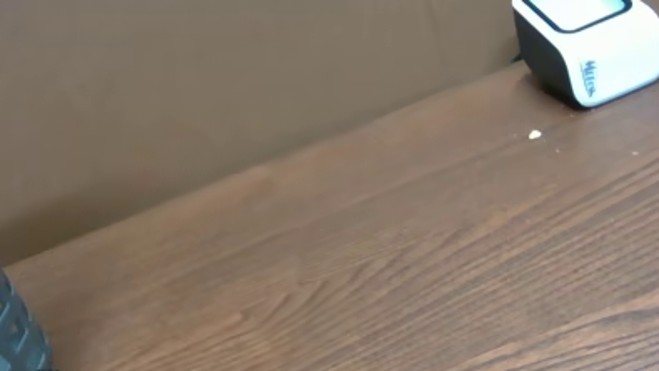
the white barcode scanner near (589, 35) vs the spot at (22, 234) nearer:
The white barcode scanner near (589, 35)
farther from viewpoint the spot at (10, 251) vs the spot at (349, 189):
The spot at (10, 251)
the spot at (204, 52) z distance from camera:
22.9 inches
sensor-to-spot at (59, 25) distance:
21.9 inches
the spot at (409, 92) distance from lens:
24.5 inches
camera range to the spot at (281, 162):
24.1 inches
